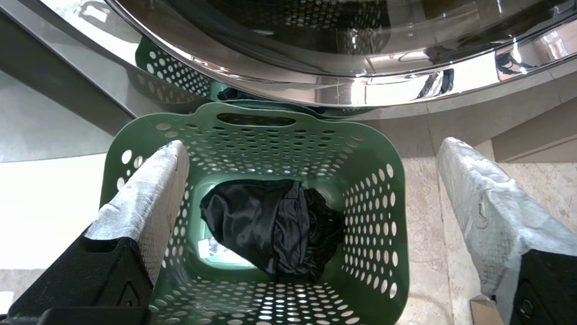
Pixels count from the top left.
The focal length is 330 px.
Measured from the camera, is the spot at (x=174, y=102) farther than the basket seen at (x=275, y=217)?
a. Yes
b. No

b

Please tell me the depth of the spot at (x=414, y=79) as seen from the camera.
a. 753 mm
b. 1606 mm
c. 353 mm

c

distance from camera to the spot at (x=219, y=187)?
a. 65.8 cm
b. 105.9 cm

a

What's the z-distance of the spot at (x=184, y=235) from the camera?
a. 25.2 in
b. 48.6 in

a

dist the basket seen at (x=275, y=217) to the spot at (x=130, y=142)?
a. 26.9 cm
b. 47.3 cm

a

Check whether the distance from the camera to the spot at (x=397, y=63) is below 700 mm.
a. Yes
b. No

a

